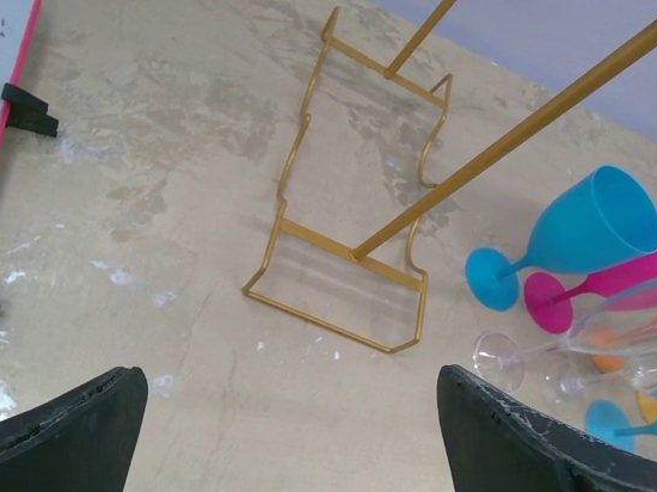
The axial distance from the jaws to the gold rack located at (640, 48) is 15 cm.
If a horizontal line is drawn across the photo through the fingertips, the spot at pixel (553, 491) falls below it.
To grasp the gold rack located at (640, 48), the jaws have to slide right.
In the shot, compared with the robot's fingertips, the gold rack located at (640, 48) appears higher.
